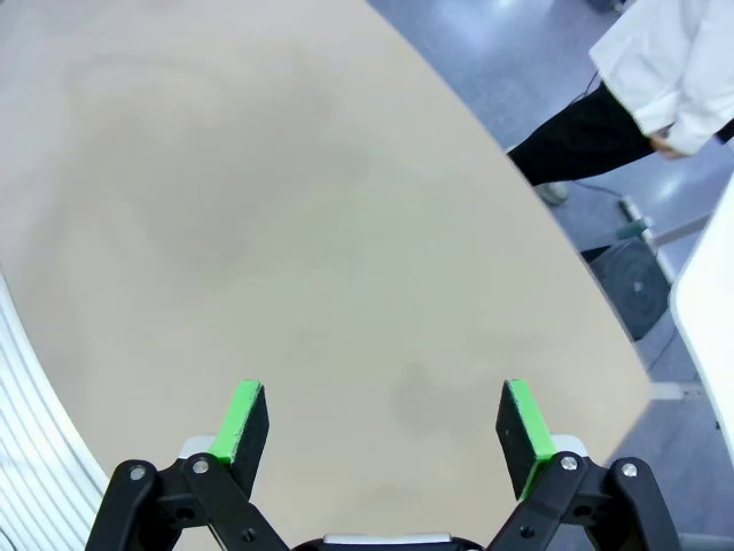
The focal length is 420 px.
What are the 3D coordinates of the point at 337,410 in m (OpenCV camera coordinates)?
(-0.031, 0.125, 0.398)

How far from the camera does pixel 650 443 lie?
1452 millimetres

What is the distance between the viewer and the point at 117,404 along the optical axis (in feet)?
1.16

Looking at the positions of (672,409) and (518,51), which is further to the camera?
(518,51)

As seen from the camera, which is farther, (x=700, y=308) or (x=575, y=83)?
(x=575, y=83)

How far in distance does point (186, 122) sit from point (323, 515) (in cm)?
45.5

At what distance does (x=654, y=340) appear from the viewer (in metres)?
1.55

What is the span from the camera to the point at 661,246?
1.66m

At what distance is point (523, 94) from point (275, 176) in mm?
1676

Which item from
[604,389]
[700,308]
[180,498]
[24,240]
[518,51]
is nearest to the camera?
[180,498]

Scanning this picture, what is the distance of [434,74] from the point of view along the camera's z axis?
1.659ft

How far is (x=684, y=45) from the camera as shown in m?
0.53

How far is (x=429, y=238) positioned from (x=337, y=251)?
0.339ft

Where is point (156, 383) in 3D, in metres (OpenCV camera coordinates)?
(-0.211, 0.099, 0.368)

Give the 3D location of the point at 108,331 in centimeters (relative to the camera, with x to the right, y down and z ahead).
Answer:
(-26.7, 4.8, 36.7)

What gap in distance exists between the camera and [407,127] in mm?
478

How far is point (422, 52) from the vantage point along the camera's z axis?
64.17 inches

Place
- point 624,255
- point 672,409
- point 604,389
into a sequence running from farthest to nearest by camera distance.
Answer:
point 672,409
point 624,255
point 604,389

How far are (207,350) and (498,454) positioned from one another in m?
0.33

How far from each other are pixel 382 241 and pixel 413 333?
10.2cm

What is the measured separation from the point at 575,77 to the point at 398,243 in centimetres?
201.8

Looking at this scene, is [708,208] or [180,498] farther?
[708,208]

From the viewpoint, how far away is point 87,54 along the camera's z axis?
41.6 cm
